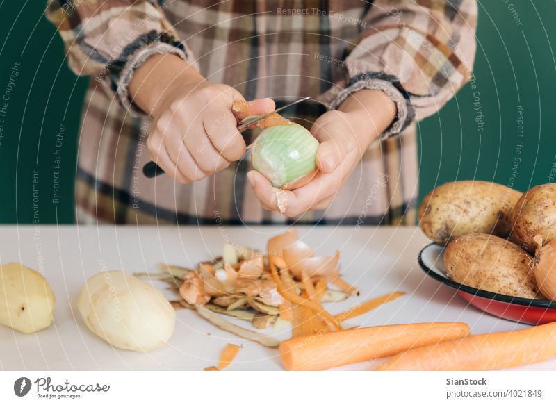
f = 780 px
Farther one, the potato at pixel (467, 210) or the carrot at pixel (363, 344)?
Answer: potato
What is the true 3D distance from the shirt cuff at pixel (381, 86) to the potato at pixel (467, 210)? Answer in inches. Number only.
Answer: 8.1
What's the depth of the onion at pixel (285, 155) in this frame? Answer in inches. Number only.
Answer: 26.2
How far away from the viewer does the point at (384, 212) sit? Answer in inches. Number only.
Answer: 43.9
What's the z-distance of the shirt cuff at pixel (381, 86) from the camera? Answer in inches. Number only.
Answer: 35.5
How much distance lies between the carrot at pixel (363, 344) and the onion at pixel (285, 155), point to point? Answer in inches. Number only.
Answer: 6.8
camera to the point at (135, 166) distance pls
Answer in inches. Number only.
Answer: 41.9
